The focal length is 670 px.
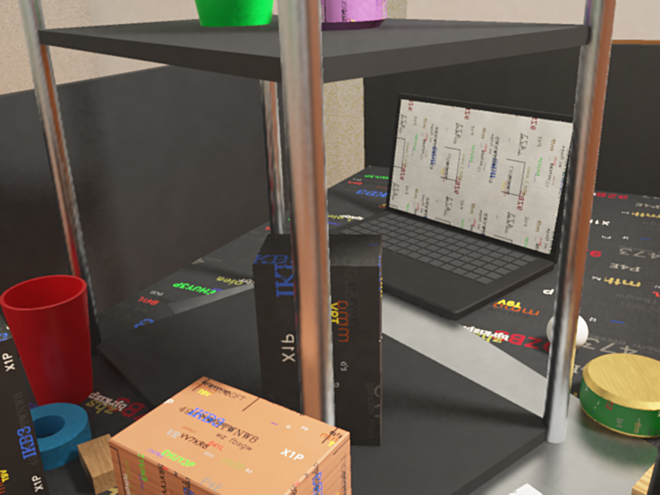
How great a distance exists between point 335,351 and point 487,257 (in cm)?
43.6

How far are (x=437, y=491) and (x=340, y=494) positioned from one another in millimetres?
193

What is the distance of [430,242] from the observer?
94.9 centimetres

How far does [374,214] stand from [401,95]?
198 millimetres

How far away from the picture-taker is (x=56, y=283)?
0.64 meters

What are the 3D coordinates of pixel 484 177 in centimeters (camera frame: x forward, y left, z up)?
(93.9, -21.5, 9.7)

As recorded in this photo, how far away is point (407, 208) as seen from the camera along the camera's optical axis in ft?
3.45

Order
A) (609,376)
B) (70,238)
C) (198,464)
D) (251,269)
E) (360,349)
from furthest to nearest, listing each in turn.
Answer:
(251,269)
(70,238)
(609,376)
(360,349)
(198,464)

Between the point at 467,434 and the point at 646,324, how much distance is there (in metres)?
0.31

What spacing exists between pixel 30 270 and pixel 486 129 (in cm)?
64.6

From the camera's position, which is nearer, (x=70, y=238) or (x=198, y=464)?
(x=198, y=464)

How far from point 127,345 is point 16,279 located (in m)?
0.28

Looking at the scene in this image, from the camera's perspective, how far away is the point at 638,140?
113.4cm

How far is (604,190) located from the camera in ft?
3.90

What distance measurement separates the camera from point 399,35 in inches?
16.48

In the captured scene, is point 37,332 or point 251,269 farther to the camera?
point 251,269

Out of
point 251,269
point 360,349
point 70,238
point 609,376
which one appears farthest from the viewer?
point 251,269

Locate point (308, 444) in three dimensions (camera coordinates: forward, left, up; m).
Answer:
(0.313, 0.010, -0.091)

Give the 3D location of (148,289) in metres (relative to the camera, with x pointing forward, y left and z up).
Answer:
(0.866, 0.234, -0.053)

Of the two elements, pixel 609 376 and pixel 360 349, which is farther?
pixel 609 376

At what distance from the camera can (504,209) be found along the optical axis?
0.92m

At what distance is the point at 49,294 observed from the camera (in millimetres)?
644

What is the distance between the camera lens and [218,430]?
32.5 centimetres
